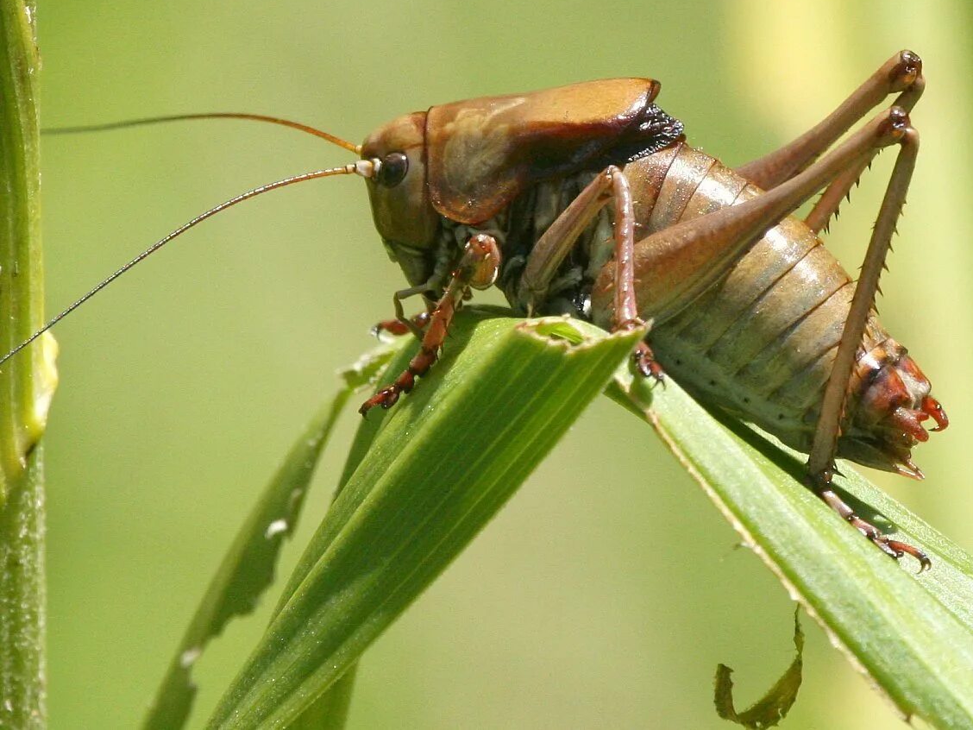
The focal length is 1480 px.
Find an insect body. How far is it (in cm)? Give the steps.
Position in the image: (668, 251)
Edge pixels: (366, 144), (944, 417)
Size in pixels = sqrt((944 - 366)^2 + (417 - 144)^2) = 639 px
Actual size ≈ 3.3 cm
Distance = focal length * actual size / size in pixels = 1480 * 3.3 / 639 = 7.6 cm
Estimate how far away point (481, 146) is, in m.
0.082
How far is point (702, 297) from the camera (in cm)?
7.5
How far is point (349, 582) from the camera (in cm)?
5.5
